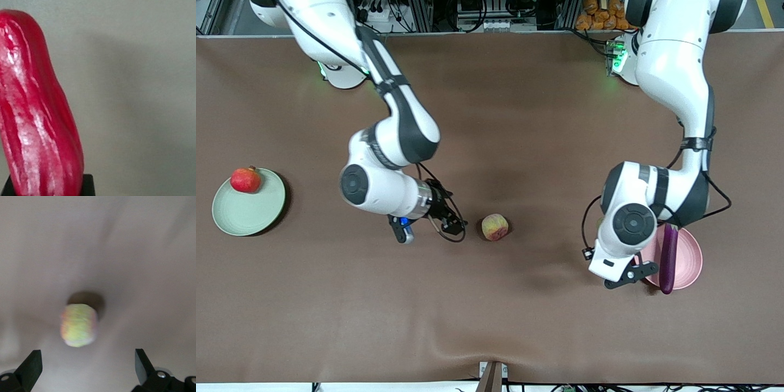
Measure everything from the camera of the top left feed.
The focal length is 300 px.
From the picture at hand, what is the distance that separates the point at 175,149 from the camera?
0.836 feet

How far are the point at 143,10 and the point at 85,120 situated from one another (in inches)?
3.95

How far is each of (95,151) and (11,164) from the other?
14.4 cm

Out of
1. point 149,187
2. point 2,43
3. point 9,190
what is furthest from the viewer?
point 149,187

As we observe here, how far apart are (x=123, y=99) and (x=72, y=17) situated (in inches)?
3.10

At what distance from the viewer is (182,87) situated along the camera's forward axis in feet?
0.804

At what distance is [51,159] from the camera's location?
0.119m

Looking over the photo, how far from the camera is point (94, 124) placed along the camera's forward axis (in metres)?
0.257

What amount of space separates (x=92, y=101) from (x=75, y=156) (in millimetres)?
132

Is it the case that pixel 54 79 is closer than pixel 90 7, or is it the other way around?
pixel 54 79

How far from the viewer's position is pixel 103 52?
245 millimetres

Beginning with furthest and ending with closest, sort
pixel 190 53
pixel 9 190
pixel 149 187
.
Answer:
1. pixel 149 187
2. pixel 190 53
3. pixel 9 190

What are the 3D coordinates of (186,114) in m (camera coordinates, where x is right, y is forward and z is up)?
(0.070, 0.249, -0.013)

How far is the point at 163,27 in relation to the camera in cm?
23.8

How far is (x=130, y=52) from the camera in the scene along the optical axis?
0.244 meters

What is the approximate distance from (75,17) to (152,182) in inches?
5.96

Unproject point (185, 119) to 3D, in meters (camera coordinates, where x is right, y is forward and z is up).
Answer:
(0.069, 0.250, -0.017)

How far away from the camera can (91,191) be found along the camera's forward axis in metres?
0.143

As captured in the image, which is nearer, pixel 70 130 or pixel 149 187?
pixel 70 130

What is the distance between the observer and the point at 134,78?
247mm

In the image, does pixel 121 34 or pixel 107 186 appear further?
pixel 107 186

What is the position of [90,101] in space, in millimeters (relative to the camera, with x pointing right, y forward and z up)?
(-6, 254, -3)
